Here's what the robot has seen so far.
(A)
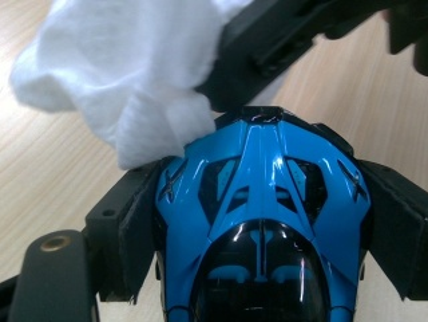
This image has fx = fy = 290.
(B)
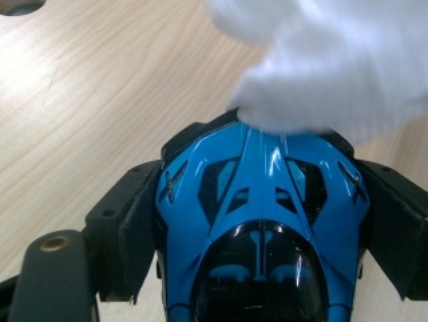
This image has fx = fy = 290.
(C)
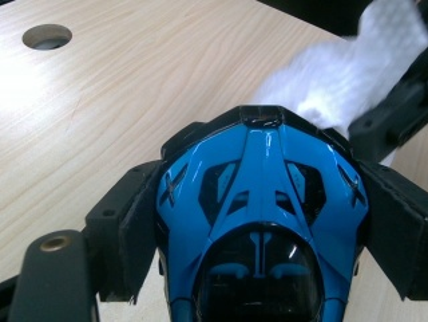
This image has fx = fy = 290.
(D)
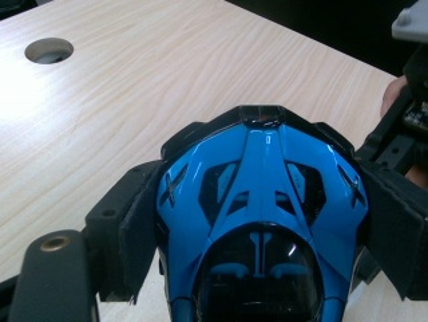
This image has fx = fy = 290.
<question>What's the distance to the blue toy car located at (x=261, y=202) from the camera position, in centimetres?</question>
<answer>7.5</answer>
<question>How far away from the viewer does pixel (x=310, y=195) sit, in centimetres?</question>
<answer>7.5</answer>
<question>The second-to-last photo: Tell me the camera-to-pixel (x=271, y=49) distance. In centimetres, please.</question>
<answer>36.2</answer>
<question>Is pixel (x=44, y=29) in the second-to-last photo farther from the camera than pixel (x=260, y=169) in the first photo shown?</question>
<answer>yes</answer>
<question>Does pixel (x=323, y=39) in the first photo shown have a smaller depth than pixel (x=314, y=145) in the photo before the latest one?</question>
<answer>no</answer>
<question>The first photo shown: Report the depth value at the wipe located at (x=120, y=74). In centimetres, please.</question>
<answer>8.4</answer>
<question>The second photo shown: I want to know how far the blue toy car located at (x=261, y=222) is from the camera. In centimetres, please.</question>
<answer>7.4</answer>
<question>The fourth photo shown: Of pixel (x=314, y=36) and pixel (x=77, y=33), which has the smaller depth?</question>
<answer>pixel (x=77, y=33)</answer>
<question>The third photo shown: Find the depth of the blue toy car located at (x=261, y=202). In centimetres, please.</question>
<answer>7.5</answer>
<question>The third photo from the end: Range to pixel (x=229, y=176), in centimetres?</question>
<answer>7.8</answer>
